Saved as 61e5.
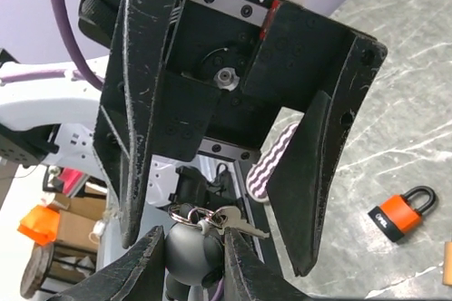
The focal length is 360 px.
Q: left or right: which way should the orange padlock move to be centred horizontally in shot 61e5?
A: Left
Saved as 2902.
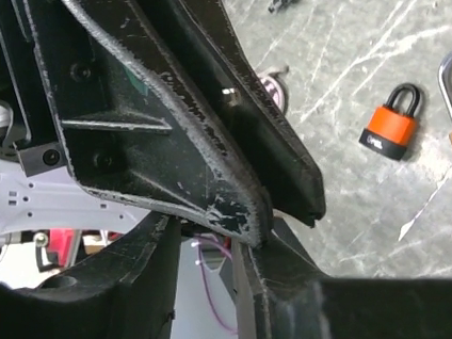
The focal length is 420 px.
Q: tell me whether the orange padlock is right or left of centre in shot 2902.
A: Right
